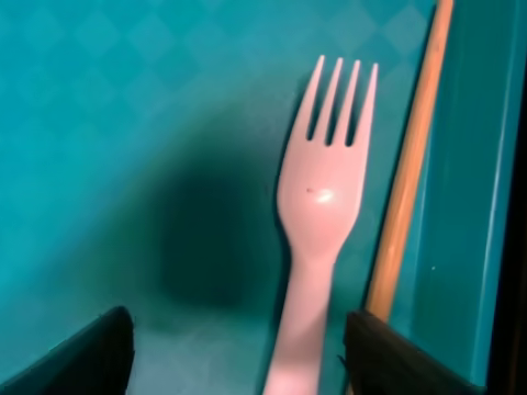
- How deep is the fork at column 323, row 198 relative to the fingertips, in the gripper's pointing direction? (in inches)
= 1.0
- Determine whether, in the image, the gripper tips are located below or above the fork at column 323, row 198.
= below
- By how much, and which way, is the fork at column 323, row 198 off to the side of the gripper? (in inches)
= right by 1.0
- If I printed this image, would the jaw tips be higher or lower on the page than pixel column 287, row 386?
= higher
